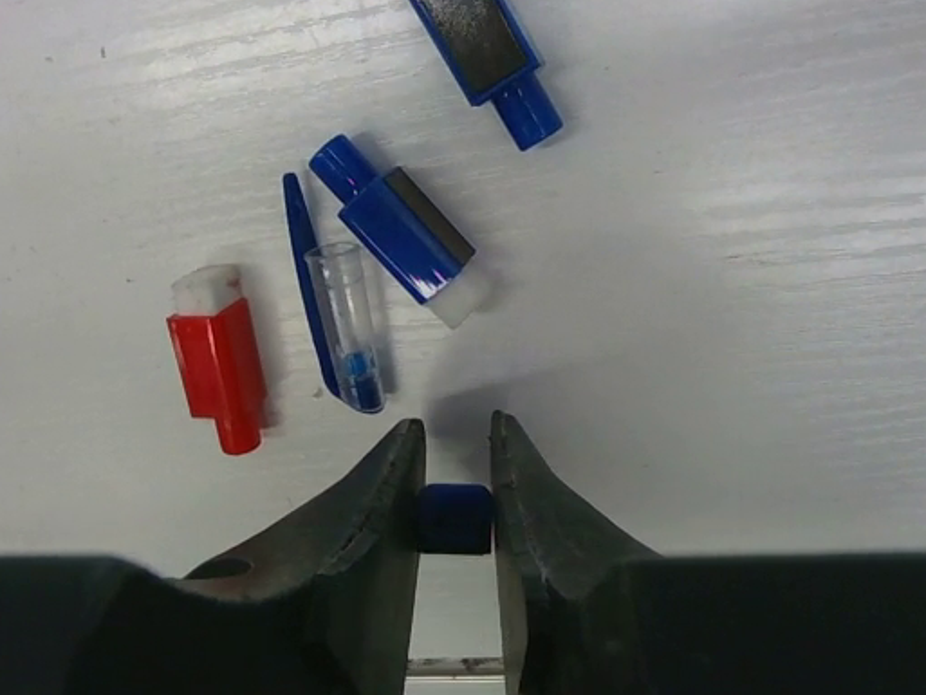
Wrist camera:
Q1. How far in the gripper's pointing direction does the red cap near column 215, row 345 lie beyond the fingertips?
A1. Around 11 mm

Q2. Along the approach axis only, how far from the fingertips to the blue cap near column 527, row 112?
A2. Around 25 mm

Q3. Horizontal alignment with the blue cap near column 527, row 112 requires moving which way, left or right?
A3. Right

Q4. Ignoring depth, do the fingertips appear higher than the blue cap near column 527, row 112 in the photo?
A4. No

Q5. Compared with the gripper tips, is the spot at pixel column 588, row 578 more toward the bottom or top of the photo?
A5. Bottom

